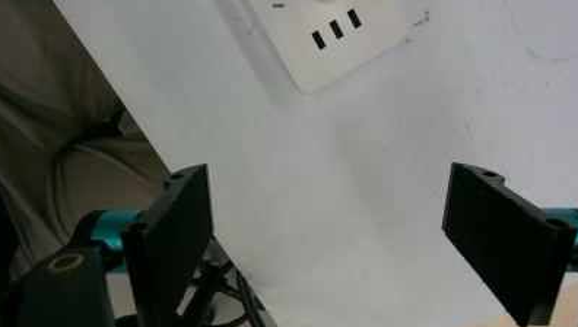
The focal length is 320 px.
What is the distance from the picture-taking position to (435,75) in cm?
24.9

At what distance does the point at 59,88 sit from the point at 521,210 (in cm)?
52.5

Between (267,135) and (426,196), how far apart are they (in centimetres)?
14.7

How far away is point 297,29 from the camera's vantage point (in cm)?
21.9

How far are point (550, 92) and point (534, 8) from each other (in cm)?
6.7

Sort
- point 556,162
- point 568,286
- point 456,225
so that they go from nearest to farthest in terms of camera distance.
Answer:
point 456,225
point 556,162
point 568,286

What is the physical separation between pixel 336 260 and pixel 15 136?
1.408 ft

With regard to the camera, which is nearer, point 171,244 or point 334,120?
point 171,244

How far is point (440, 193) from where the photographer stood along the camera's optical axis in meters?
0.271

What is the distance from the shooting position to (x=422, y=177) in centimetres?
26.9

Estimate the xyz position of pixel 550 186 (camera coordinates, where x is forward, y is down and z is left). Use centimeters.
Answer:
(26.5, 1.9, -22.4)

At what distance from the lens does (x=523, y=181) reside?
26.5 centimetres

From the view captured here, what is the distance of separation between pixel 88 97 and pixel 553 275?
553 mm

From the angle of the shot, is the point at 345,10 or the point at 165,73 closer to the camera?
the point at 345,10

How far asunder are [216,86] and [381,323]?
266 millimetres

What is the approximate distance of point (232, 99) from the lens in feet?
0.856

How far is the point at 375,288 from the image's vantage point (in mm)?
295

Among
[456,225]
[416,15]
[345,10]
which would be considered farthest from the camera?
[416,15]

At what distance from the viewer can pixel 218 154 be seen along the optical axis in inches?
10.70

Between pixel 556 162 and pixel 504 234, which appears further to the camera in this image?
pixel 556 162

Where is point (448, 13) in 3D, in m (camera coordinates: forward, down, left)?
(0.238, -0.114, -0.122)

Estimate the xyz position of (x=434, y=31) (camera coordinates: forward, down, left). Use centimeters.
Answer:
(24.1, -10.2, -11.2)

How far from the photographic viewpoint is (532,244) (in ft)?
0.223
